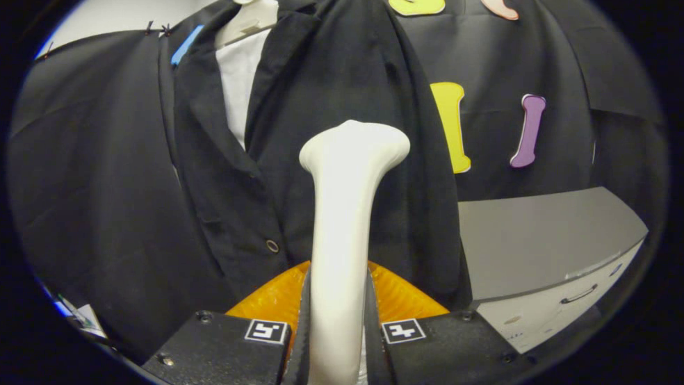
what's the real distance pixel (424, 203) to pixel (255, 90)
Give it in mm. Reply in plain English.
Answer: The direct distance between pixel (424, 203) and pixel (255, 90) works out to 277 millimetres.
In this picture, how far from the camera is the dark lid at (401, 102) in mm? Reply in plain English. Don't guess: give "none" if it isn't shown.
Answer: none
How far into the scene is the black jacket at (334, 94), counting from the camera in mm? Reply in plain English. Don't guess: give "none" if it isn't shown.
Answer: From the lens, the black jacket at (334, 94) is about 232 millimetres away.
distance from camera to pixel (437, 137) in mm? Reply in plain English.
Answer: Along the camera's viewing axis, pixel (437, 137) is 259 millimetres out.
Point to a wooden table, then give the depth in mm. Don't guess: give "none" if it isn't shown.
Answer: none
